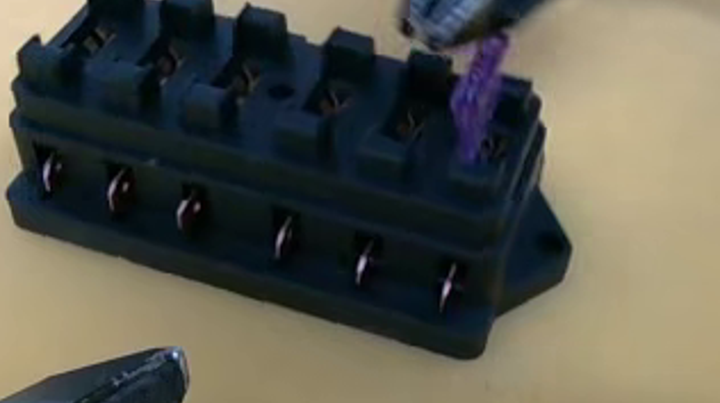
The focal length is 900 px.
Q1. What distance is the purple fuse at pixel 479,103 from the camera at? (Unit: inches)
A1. 5.9 in

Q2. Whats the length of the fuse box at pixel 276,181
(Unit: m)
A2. 0.104 m

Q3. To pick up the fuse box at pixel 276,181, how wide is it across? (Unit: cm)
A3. 4.8 cm

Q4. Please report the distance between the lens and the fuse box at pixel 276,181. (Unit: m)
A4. 0.154 m

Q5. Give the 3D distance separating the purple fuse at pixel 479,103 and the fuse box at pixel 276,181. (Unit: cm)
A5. 3.7 cm

